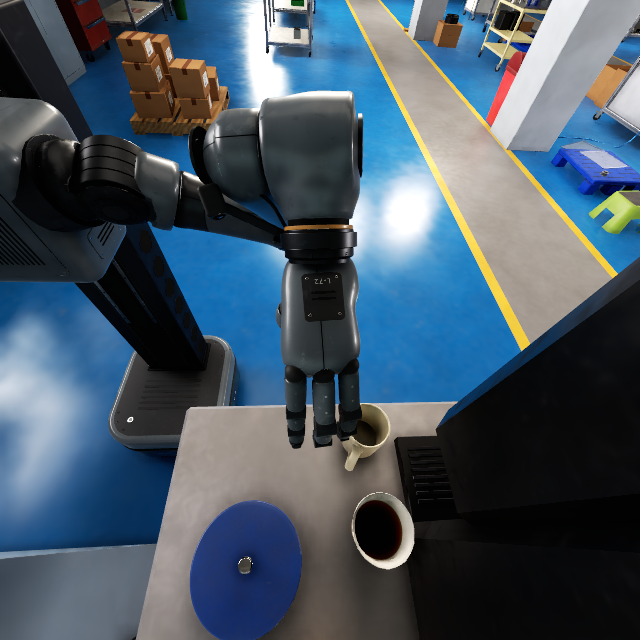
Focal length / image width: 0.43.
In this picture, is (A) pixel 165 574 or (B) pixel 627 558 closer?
(B) pixel 627 558

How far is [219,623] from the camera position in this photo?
0.39 metres

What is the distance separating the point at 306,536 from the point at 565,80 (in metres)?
4.03

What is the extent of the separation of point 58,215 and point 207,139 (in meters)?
0.33

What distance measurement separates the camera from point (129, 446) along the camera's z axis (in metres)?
1.07

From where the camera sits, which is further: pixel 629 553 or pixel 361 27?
pixel 361 27

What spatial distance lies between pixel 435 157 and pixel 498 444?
3.37 meters

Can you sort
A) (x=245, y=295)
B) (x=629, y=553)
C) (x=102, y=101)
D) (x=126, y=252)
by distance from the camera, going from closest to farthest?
1. (x=629, y=553)
2. (x=126, y=252)
3. (x=245, y=295)
4. (x=102, y=101)

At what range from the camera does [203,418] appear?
0.61 meters

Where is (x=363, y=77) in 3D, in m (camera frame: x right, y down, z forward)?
(0.630, -3.511, 4.262)

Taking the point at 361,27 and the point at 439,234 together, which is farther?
the point at 361,27

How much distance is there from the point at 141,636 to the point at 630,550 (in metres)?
0.60

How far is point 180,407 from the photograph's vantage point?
111.8 cm

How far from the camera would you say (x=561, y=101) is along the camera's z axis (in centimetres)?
280.7

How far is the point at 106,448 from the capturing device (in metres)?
1.25

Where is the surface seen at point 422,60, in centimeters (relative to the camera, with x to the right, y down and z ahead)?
(172.8, -437.4, 496.2)

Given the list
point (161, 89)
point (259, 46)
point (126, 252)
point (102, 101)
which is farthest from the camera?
point (259, 46)

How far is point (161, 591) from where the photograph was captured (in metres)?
0.45

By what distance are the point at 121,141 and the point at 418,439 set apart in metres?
0.70

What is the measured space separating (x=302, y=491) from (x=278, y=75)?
516.2 centimetres

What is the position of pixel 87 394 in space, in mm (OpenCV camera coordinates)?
(-1085, 348, 1374)

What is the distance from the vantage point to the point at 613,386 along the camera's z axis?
16.5 cm

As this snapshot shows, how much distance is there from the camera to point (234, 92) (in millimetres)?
3630
